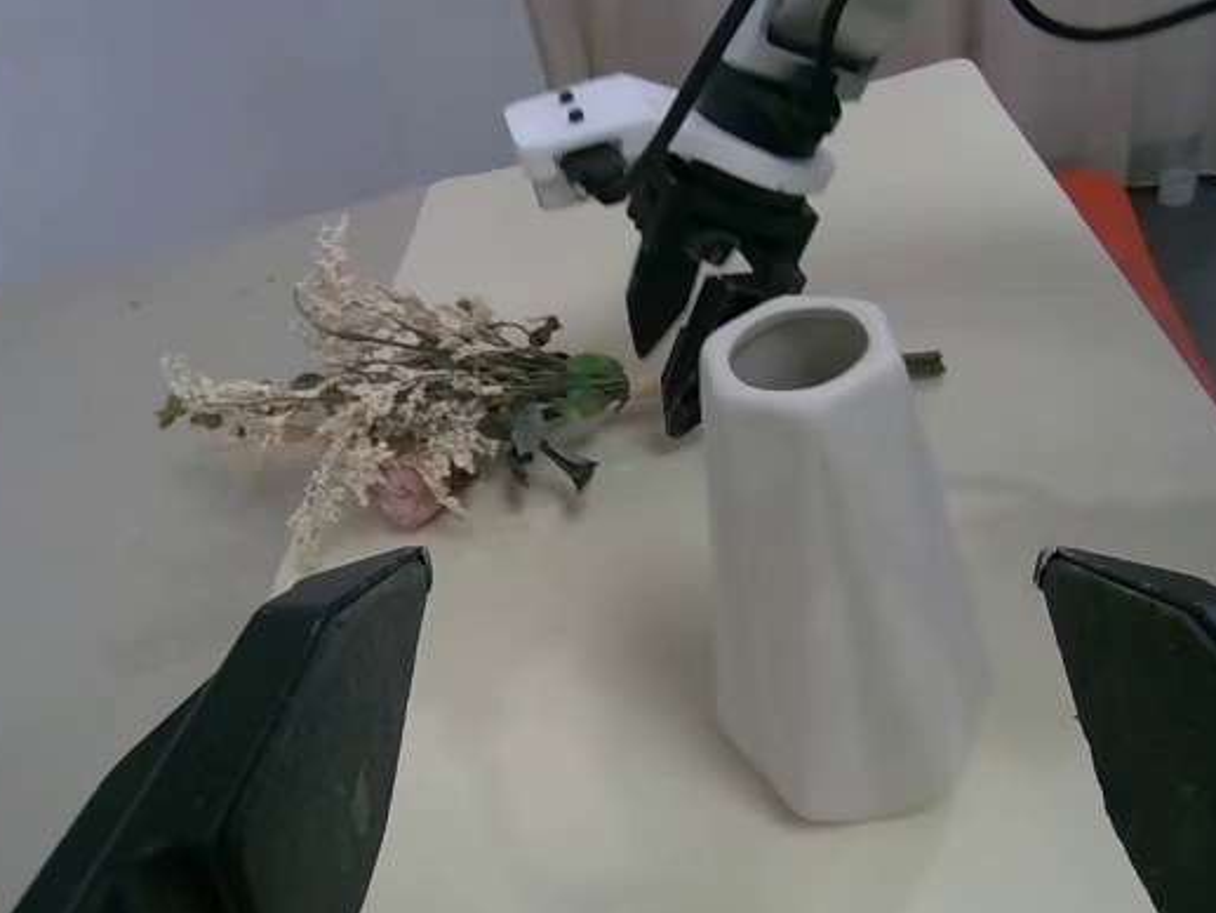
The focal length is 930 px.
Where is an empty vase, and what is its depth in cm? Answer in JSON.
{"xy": [831, 582], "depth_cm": 23.2}
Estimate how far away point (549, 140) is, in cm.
38.1
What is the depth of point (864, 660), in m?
0.25
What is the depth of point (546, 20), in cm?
123.5
